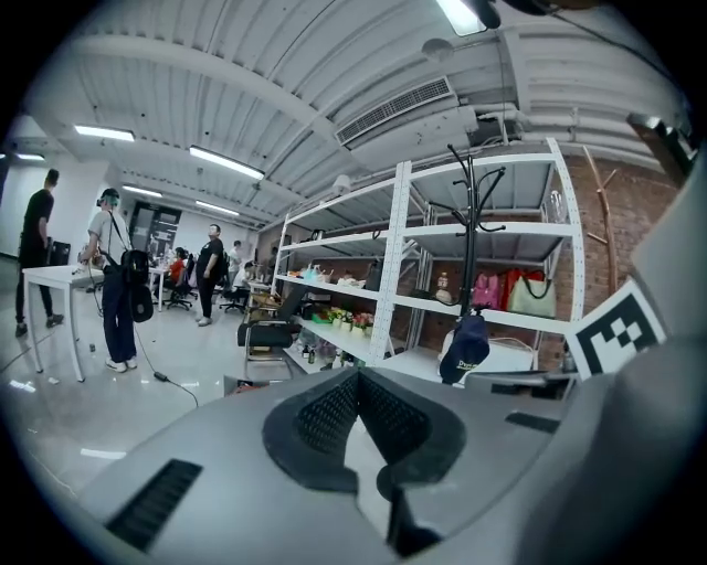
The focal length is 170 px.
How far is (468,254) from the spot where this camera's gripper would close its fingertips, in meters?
0.69

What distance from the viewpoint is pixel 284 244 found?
8.454 feet

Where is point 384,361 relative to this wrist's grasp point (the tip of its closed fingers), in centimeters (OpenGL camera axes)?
(18.2, -44.5, -89.9)

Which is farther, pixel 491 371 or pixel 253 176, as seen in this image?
pixel 253 176

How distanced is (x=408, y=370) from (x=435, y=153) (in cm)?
206.9

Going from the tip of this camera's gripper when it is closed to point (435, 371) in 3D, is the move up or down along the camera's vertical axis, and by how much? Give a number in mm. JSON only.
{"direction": "down", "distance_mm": 491}

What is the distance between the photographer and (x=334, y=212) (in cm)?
190.0

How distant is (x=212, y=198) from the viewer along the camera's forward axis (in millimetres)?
3626

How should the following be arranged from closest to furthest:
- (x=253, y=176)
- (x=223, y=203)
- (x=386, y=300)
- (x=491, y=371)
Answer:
(x=491, y=371)
(x=386, y=300)
(x=253, y=176)
(x=223, y=203)

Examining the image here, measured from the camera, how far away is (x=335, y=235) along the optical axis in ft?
8.35

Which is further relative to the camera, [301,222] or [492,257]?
[301,222]

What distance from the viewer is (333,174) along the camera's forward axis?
105.55 inches

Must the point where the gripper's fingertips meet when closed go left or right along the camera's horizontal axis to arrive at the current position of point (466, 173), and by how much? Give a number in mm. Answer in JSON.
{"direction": "right", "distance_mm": 496}

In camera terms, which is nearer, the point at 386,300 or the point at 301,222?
the point at 386,300

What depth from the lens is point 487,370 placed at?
65.3 cm

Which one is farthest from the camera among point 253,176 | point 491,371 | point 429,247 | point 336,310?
point 253,176

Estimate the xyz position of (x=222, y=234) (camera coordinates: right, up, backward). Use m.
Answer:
(-4.709, 1.767, -4.903)

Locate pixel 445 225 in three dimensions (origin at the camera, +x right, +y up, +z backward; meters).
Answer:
(0.508, 0.330, -0.846)

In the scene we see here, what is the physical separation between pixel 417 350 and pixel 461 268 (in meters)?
0.80

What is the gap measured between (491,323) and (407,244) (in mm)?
940

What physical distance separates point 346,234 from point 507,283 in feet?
6.65

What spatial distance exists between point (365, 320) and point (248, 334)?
3.393 feet

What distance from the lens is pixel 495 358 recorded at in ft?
2.10

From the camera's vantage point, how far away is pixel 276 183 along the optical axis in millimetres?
3094

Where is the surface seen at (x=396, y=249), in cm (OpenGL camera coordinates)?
(26.3, 22.1, -104.9)

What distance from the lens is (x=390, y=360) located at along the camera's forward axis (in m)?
1.05

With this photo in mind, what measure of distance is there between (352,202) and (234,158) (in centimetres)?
262.6
